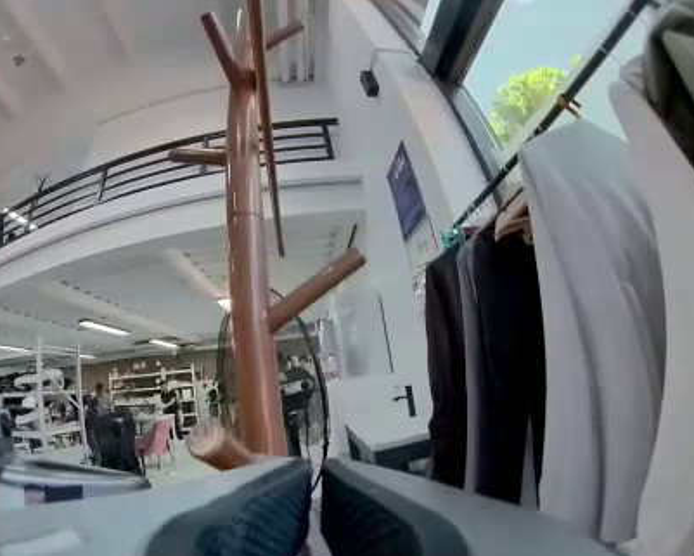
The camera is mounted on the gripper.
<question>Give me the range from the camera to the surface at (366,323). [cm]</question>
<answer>195.2 cm</answer>
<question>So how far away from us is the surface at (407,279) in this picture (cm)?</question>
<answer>145.2 cm</answer>
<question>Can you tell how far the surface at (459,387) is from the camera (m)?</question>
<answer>0.549 m</answer>
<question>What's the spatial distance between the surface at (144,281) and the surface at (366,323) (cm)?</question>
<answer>288.5 cm</answer>
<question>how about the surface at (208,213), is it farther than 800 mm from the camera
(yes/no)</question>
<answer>yes</answer>
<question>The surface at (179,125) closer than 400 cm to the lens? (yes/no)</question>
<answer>yes</answer>
